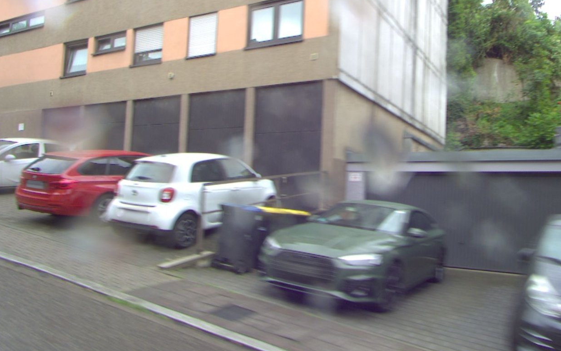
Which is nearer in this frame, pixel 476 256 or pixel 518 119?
pixel 476 256

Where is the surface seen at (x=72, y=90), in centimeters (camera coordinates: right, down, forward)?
(-735, -292, 1732)

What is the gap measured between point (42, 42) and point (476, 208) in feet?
55.8

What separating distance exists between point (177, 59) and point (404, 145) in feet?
25.9

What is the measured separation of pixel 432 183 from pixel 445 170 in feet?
1.57

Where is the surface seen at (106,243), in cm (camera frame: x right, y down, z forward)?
(-302, 116, 833)

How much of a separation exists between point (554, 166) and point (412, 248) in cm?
482

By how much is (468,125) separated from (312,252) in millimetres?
19737

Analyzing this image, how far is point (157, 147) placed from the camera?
1472 cm

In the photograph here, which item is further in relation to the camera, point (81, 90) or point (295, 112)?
point (81, 90)

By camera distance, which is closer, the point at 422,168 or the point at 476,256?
the point at 476,256

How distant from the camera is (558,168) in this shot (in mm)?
8853

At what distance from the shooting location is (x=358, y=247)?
18.2 ft

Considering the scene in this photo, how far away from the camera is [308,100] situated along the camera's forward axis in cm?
1167

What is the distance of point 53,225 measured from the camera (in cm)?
975

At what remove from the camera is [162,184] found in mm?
7976

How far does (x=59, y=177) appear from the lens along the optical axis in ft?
29.9

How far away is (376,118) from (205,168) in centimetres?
674

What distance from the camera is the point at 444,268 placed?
326 inches

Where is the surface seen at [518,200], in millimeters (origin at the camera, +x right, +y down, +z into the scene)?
(5280, 529, 9388)

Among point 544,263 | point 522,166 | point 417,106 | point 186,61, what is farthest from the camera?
point 417,106

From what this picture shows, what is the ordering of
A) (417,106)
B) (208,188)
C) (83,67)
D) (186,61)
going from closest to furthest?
(208,188), (186,61), (417,106), (83,67)

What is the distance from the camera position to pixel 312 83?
1167cm
